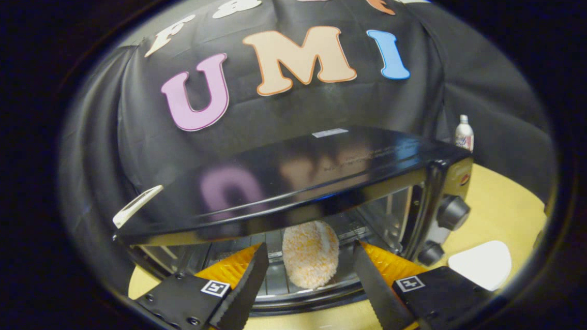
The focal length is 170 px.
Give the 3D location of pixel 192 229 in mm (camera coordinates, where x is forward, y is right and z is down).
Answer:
(79, -61, 41)

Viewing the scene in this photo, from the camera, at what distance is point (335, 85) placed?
0.50 m

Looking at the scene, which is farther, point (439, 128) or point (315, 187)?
point (439, 128)

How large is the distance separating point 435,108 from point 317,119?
589 mm

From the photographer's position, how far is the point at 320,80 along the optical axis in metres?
0.49

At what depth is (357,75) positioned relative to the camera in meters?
0.49

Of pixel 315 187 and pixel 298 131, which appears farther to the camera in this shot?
pixel 298 131

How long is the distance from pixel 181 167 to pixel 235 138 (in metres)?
0.26

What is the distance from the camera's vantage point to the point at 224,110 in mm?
497

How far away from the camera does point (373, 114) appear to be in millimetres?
545

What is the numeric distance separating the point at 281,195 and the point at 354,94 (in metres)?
0.56

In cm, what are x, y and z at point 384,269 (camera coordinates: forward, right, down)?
(7.8, 5.8, 7.7)

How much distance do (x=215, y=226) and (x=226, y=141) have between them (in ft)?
1.66

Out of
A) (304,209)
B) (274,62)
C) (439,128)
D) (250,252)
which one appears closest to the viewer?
(304,209)

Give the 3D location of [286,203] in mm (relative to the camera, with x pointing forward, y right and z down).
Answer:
(82, -4, 22)

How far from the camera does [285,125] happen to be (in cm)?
53.5

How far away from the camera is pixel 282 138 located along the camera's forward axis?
21.61 inches

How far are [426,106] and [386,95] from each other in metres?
0.24

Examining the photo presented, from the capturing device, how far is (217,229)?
80 millimetres

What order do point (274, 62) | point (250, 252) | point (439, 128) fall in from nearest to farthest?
point (250, 252) → point (274, 62) → point (439, 128)

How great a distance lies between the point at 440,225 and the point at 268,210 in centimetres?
14.3

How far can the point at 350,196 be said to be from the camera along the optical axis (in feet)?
0.27

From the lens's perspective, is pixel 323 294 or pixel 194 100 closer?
pixel 323 294
